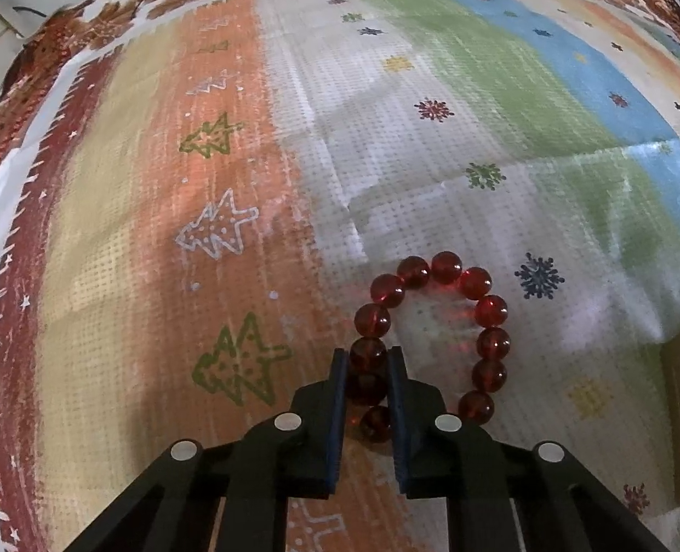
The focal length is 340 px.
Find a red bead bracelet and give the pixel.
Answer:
(486,311)

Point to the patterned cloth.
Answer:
(229, 147)

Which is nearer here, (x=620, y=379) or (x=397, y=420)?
(x=397, y=420)

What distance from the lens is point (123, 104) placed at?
0.226 meters

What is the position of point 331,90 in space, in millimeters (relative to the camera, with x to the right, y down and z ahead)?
(-7, -118, 192)

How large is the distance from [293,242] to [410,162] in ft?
0.236

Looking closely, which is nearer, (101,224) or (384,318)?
(384,318)

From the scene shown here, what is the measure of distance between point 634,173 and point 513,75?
0.116 m

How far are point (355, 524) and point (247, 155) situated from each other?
0.180 meters

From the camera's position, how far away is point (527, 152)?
16.2 cm

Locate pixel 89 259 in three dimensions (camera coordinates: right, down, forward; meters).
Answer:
(-0.146, -0.010, 0.156)

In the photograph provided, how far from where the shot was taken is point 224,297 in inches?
5.43

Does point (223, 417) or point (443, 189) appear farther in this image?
point (443, 189)

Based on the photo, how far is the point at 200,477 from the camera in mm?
61

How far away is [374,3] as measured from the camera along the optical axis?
267 mm

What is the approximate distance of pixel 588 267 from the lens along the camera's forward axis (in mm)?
129

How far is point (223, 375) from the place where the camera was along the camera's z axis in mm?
124

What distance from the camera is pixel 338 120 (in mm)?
179

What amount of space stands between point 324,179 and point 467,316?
0.303 feet
